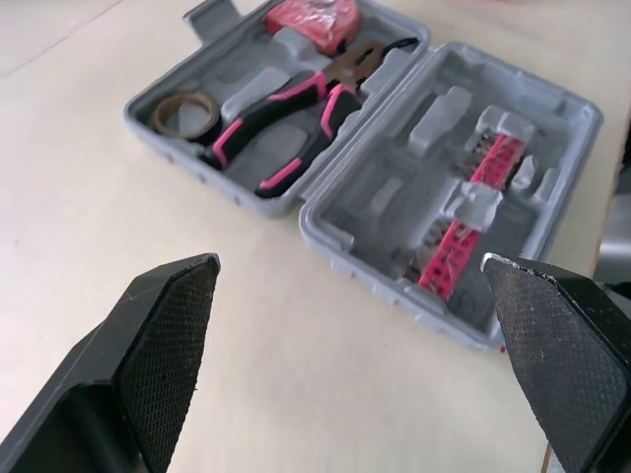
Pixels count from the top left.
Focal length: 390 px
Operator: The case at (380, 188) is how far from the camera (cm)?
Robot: Roughly 22.8 centimetres.
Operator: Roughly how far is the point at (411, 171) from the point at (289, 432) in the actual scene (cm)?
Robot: Roughly 16.0 centimetres.
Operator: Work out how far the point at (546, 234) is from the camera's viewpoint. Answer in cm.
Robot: Roughly 21.0 centimetres.
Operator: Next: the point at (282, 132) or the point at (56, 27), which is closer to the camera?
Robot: The point at (282, 132).
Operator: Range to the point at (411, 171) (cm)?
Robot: Roughly 23.8 centimetres.
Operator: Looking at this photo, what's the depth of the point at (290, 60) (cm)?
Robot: Roughly 27.7 centimetres.
